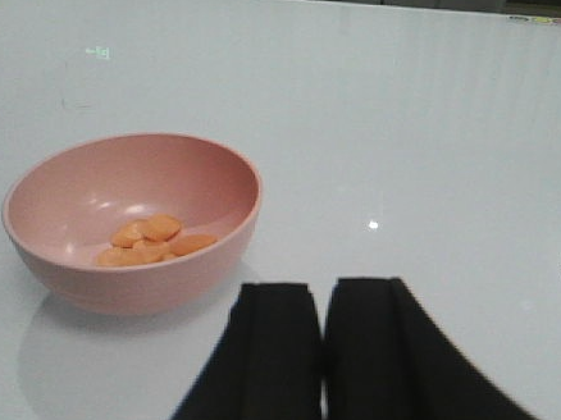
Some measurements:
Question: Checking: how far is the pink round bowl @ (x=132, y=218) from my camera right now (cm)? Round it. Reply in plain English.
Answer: The distance between the lens and the pink round bowl @ (x=132, y=218) is 39 centimeters.

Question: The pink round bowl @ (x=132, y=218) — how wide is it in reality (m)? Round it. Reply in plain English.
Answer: To fit around the pink round bowl @ (x=132, y=218), the fingers should spread 0.12 meters.

